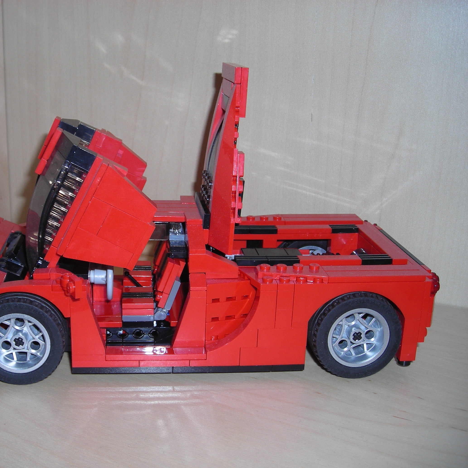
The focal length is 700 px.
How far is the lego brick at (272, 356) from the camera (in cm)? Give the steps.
Edge pixels: (240, 355), (305, 354)
Real span ≈ 3.1 cm
Span in the image = √((305 - 240)² + (355 - 354)²) = 65 px
Distance = focal length · real span / span in the image = 700 · 3.1 / 65 = 33.4 cm
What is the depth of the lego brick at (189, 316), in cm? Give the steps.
Edge pixels: (190, 290), (187, 347)
Real span ≈ 2.8 cm
Span in the image = √((190 - 187)² + (347 - 290)²) = 57 px
Distance = focal length · real span / span in the image = 700 · 2.8 / 57 = 34.4 cm
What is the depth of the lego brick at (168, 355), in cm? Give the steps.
Edge pixels: (105, 353), (204, 353)
Real span ≈ 4.8 cm
Span in the image = 204 - 105 = 99 px
Distance = focal length · real span / span in the image = 700 · 4.8 / 99 = 33.9 cm
